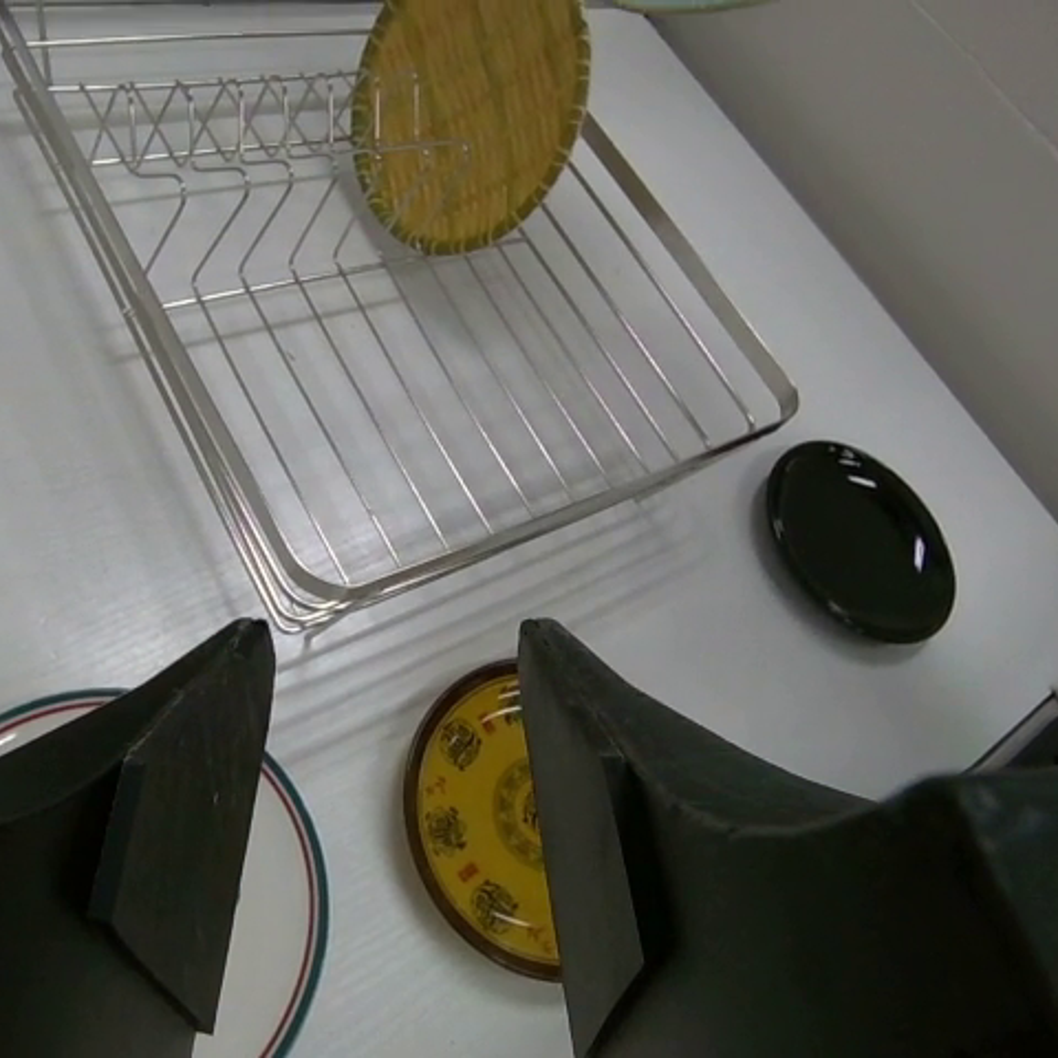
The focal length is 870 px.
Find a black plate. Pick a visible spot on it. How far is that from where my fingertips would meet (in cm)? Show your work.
Where the fingertips would meet: at (391, 635), depth: about 14.9 cm
Black plate: at (856, 538), depth: about 57.9 cm
Forward = object depth - fingertip depth = 57.9 - 14.9 = 43.0 cm
Right of the fingertips: about 29.7 cm
Down from the fingertips: about -1.8 cm
Distance = sqrt(forward^2 + right^2 + down^2) = sqrt(43.0^2 + 29.7^2 + (-1.8)^2) = 52.3 cm
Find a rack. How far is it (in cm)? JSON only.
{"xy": [397, 413], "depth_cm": 50.7}
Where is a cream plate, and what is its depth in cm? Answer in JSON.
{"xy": [278, 926], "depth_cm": 35.8}
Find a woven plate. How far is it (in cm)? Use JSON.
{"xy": [470, 89], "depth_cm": 50.3}
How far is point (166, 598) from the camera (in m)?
0.409
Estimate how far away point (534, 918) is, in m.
0.391
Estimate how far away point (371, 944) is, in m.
0.370
